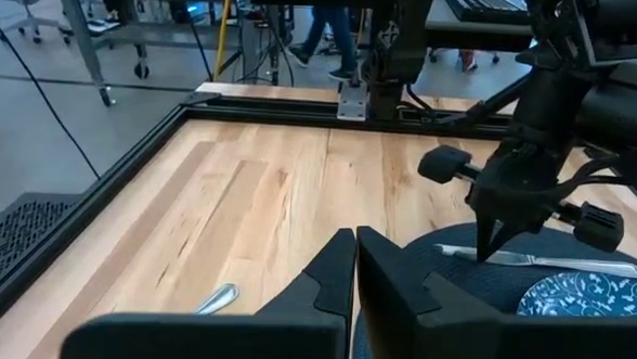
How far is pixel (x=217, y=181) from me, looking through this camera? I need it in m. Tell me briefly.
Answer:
The range from the camera to pixel (x=217, y=181) is 0.505m.
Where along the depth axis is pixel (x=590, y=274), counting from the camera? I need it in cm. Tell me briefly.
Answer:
In this image, the depth of pixel (x=590, y=274) is roughly 34.8cm.
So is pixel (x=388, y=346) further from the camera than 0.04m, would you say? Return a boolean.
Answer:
true
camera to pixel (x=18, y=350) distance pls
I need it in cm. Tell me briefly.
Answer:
Pixel (x=18, y=350) sits 30.2cm from the camera.
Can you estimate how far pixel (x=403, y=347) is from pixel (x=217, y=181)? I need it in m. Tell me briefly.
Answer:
The straight-line distance between pixel (x=217, y=181) and pixel (x=403, y=347) is 0.471m.
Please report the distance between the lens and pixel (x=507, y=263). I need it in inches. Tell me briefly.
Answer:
Pixel (x=507, y=263) appears at a camera distance of 15.2in.
